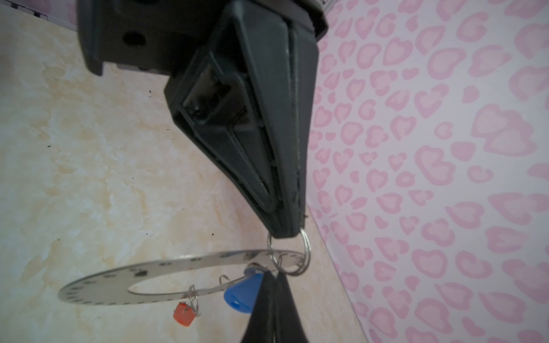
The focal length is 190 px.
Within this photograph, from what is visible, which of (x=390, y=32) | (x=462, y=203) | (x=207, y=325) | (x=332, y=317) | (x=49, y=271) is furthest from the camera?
(x=390, y=32)

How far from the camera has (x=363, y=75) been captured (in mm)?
605

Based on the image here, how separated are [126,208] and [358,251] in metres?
0.61

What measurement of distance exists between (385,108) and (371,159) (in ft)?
0.47

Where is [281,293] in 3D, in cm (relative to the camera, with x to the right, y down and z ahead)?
(0.3, 4.5, 7.7)

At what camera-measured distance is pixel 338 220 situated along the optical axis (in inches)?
25.52

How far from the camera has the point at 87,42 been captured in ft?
0.21

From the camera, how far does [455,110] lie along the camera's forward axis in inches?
18.34

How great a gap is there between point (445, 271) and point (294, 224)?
603 millimetres

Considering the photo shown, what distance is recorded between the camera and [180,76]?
8.4 centimetres

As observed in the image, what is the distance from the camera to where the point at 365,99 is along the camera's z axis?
0.60m

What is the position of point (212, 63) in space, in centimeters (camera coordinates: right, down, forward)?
(-2.1, -3.5, 6.7)

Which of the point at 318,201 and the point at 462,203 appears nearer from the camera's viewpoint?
the point at 462,203

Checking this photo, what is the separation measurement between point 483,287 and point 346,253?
0.996 ft

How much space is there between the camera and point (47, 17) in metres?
0.43

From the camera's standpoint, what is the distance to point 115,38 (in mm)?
65

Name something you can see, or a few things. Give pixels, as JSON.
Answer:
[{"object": "keyring", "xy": [119, 285]}, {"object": "red tag", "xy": [184, 314]}, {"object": "blue-tagged key", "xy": [242, 292]}]

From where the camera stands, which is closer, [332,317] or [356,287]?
[332,317]
